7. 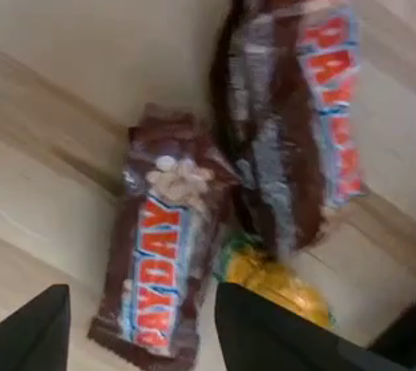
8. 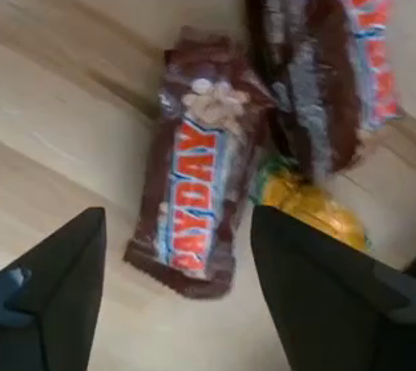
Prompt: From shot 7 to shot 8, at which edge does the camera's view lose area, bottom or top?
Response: top

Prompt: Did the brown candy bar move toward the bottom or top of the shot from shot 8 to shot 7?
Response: bottom

